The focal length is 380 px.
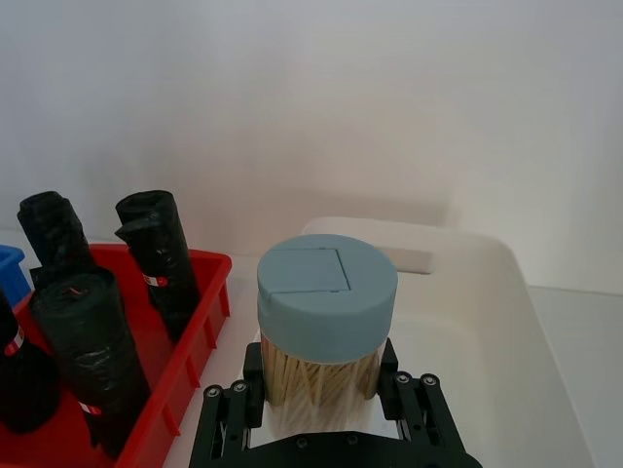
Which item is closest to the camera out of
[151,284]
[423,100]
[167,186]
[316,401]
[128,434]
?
[316,401]

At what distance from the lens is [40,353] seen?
314 millimetres

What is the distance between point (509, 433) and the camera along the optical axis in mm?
294

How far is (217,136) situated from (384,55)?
20.2cm

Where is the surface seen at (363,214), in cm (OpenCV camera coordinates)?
(6.5, -2.4, 46.3)

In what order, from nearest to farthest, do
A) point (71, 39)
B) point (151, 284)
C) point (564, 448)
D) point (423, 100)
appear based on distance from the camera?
point (564, 448), point (151, 284), point (423, 100), point (71, 39)

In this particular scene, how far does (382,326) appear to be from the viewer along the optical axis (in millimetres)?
119

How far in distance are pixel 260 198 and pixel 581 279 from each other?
40.2cm

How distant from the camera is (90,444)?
0.316m

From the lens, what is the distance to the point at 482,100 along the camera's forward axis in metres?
0.368

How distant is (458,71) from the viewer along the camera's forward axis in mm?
357

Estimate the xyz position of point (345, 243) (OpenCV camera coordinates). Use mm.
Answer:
(13, 3, 139)

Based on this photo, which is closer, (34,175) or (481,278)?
(481,278)

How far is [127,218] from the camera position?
31.4 cm

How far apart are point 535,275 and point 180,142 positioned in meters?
0.460

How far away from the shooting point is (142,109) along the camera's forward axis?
43.9 cm

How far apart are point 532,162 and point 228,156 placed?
0.333 meters

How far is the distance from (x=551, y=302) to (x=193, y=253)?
0.422 m

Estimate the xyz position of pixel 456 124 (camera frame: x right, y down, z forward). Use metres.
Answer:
(0.148, -0.111, 0.385)

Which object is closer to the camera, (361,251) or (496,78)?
(361,251)

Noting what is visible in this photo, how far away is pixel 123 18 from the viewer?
0.385 m

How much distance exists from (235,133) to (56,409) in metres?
0.321

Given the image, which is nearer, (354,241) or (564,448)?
(354,241)
